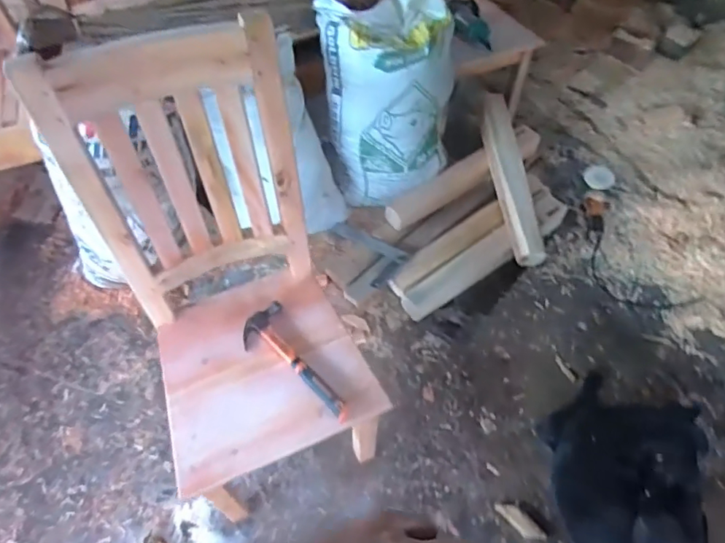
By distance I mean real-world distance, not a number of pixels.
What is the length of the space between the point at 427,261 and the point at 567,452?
0.720 m

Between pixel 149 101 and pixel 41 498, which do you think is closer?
pixel 149 101

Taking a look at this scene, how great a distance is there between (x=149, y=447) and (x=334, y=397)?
0.704 meters

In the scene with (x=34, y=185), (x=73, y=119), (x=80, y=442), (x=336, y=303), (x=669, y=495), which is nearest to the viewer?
(x=73, y=119)

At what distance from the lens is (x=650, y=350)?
1.571 m

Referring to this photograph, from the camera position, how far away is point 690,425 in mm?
1313

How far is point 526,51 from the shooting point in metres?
1.895

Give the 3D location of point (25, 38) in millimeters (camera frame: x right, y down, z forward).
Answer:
(-835, -580, 1251)

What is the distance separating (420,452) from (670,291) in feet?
3.373

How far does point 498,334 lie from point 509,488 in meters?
0.469

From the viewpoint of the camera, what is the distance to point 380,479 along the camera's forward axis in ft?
4.584

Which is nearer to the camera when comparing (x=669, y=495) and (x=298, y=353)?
(x=298, y=353)

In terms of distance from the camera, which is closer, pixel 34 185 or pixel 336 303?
pixel 336 303

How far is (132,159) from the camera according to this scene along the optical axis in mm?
887

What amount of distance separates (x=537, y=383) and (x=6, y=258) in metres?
1.903

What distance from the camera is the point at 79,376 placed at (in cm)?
157.4

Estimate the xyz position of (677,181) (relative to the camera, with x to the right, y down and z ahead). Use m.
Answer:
(1.226, -0.349, 1.943)

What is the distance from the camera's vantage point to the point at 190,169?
0.957 meters

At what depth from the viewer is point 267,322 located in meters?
1.170

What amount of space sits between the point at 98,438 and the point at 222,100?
1091 millimetres

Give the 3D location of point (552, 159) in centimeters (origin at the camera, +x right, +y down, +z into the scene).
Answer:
(80.9, -47.5, 213.3)

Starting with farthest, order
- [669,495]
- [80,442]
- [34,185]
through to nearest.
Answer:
[34,185]
[80,442]
[669,495]

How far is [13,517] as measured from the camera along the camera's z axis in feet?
4.482
